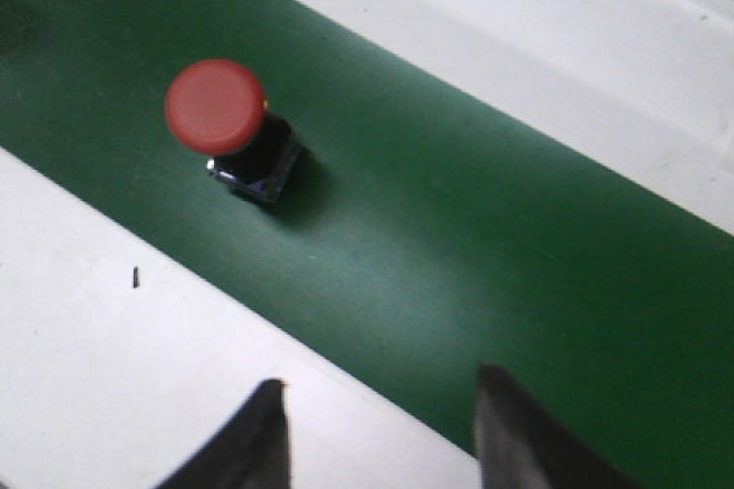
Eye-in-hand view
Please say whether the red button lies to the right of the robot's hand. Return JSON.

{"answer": false}

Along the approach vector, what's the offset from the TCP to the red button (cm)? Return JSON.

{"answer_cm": 13.6}

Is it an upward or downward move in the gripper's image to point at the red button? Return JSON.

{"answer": "up"}

